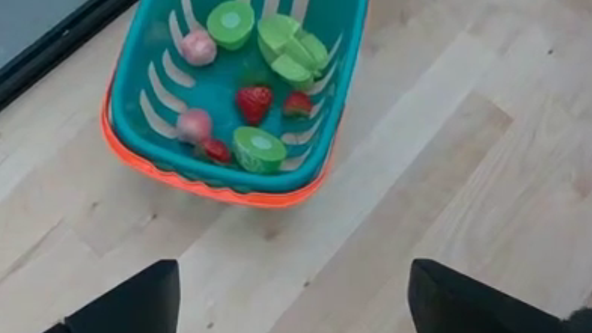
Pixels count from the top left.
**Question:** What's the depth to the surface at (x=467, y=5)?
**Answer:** Roughly 53.4 cm

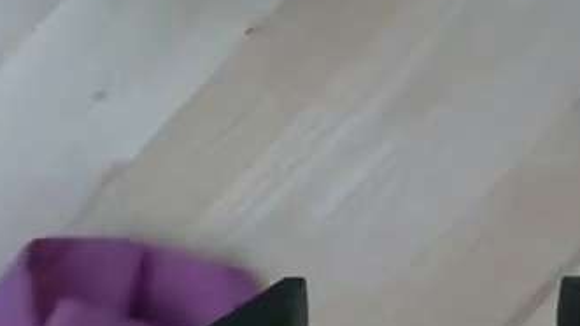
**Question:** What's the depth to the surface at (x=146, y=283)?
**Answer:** Roughly 27.2 cm

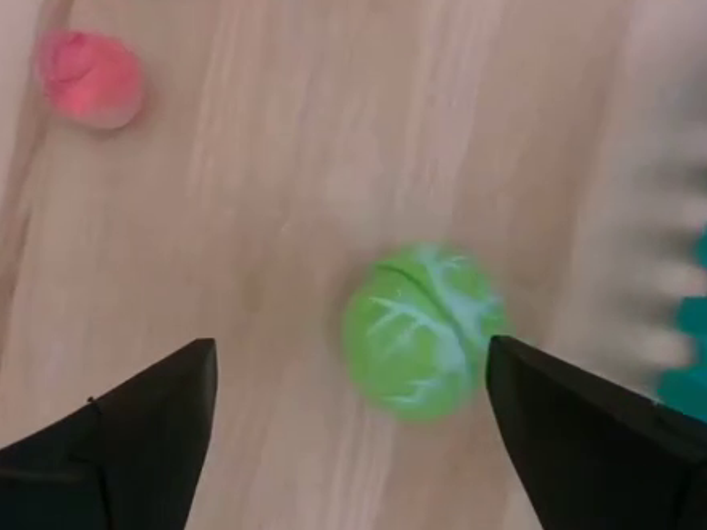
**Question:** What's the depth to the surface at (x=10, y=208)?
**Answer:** Roughly 16.0 cm

